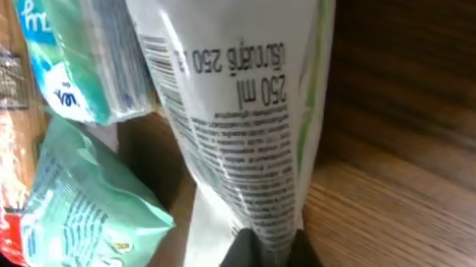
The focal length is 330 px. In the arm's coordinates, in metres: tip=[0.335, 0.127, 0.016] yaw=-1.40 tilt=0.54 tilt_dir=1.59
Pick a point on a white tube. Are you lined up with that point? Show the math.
White tube: pixel (232, 18)
Spot straight below the gripper: (314, 198)
Error right in the image ≈ -0.002 m
Error up in the image ≈ 0.063 m
Image right, in the arm's axes = (cos(yaw), sin(yaw)) = (cos(-1.40), sin(-1.40)) = (0.170, -0.985)
Image up, in the arm's axes = (-sin(yaw), cos(yaw)) = (0.985, 0.170)
Move = error right × image right + error up × image up = -0.002 × (0.170, -0.985) + 0.063 × (0.985, 0.170) = (0.062, 0.013) m
New position = tip + move = (0.335, 0.127) + (0.062, 0.013) = (0.397, 0.140) m
Length of the move = √(0.062² + 0.013²) = 0.063 m
Lined up (within 0.02 m)? 0.063 ≥ 0.02, so no
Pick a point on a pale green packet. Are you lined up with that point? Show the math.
Pale green packet: pixel (95, 224)
Spot straight below the gripper: (314, 198)
Error right in the image ≈ -0.090 m
Error up in the image ≈ -0.026 m
Image right, in the arm's axes = (cos(yaw), sin(yaw)) = (cos(-1.40), sin(-1.40)) = (0.170, -0.985)
Image up, in the arm's axes = (-sin(yaw), cos(yaw)) = (0.985, 0.170)
Move = error right × image right + error up × image up = -0.090 × (0.170, -0.985) + (-0.026) × (0.985, 0.170) = (-0.041, 0.084) m
New position = tip + move = (0.335, 0.127) + (-0.041, 0.084) = (0.294, 0.211) m
Length of the move = √((-0.041)² + 0.084²) = 0.093 m
Lined up (within 0.02 m)? 0.093 ≥ 0.02, so no
